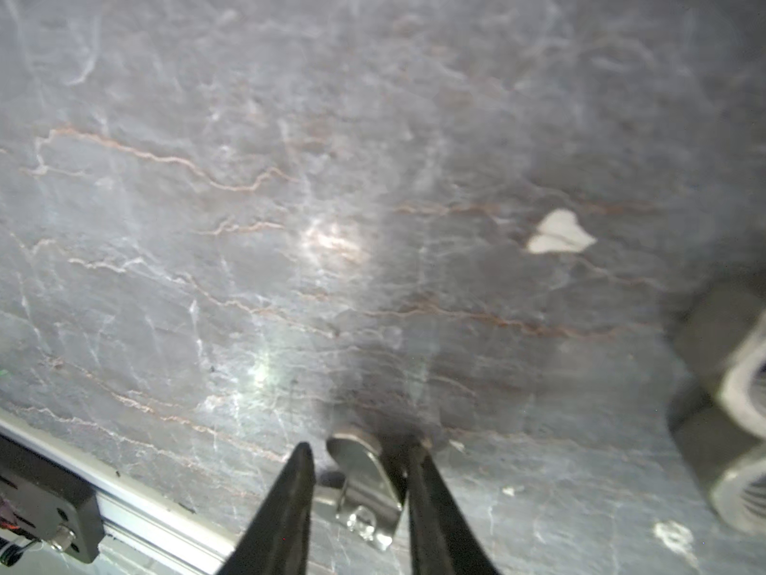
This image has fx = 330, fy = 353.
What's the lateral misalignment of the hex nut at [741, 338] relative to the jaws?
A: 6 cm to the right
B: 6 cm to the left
A: 6 cm to the right
